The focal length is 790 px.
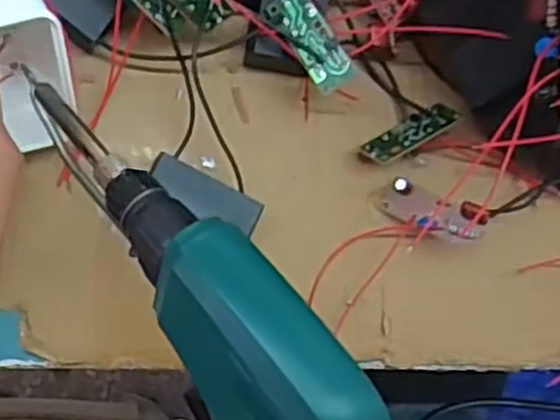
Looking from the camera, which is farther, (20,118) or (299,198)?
(299,198)

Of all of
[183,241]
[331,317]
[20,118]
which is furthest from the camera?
[331,317]

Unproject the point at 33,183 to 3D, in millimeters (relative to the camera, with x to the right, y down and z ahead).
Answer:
(-101, -11, 313)

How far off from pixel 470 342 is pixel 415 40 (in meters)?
0.137

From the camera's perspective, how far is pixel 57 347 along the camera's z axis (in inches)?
12.23

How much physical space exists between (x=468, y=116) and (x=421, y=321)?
3.62 inches

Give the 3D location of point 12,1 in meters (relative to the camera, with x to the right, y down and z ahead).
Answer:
(-0.095, -0.074, 0.276)

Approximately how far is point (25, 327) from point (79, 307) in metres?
0.024

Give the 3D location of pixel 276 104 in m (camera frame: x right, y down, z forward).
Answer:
(-0.003, -0.045, 0.353)

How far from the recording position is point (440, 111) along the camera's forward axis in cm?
36.3

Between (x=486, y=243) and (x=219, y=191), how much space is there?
12.8cm

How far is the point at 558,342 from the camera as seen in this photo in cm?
37.7

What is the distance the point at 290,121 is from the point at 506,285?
0.122 meters

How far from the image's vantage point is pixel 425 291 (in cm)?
36.0

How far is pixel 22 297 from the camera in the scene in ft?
1.015

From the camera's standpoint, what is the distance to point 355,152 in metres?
0.360

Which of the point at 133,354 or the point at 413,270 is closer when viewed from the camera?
the point at 133,354

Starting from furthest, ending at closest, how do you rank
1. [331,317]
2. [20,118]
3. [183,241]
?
[331,317]
[20,118]
[183,241]

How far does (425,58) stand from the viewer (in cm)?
37.4

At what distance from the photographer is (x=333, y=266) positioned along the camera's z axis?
35.1cm

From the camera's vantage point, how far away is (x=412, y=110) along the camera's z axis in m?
0.365

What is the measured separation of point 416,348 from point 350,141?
0.315 ft
